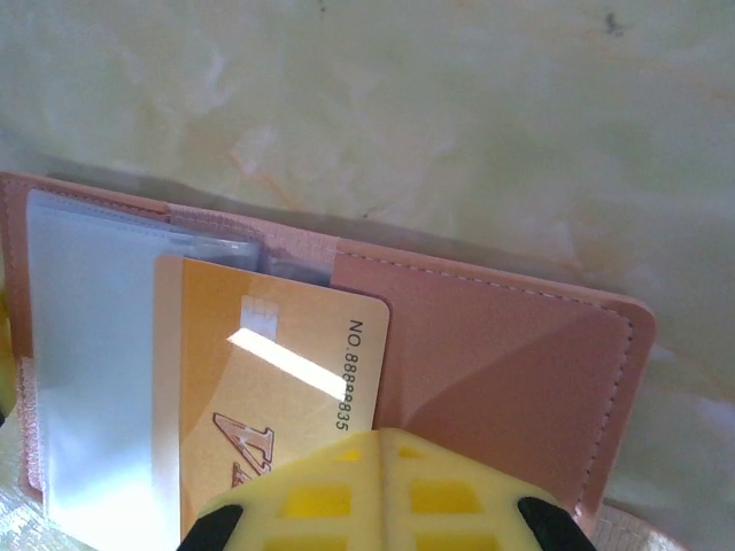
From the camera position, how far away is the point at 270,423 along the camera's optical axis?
0.102 m

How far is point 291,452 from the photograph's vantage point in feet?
0.335

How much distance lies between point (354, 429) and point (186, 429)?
45mm

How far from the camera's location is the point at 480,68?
0.263 ft

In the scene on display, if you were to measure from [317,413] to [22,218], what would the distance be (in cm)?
9.6

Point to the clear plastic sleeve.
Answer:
(92,367)

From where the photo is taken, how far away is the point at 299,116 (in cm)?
9.4

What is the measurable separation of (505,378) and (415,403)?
19 millimetres

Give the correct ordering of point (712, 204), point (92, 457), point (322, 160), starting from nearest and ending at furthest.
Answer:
point (712, 204)
point (322, 160)
point (92, 457)

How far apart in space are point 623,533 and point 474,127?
3.27 inches

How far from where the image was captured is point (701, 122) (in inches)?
2.77

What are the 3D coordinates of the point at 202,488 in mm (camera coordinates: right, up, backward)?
(-43, -54, -113)

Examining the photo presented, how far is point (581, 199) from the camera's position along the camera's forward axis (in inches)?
3.09

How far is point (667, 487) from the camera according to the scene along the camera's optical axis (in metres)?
0.082

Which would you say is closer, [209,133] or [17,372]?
[209,133]

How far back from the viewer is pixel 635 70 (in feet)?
0.237

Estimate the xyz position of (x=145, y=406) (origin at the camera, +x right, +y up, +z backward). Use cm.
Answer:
(-5.8, -3.4, -11.4)
